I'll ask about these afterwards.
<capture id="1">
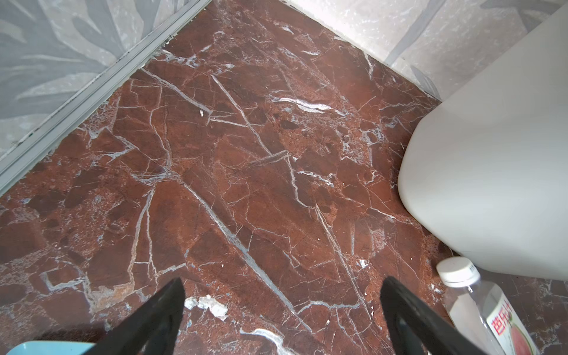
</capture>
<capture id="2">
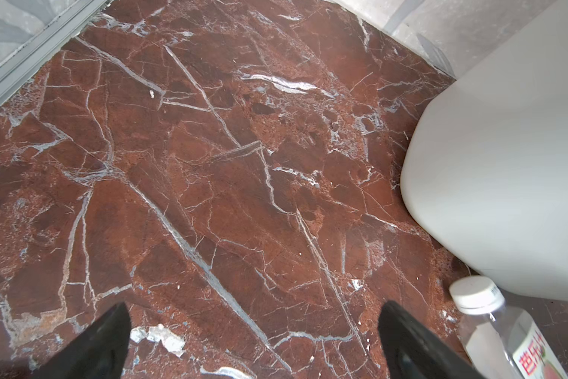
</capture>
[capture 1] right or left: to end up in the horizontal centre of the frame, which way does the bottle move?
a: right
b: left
b
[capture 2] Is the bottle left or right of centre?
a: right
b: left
a
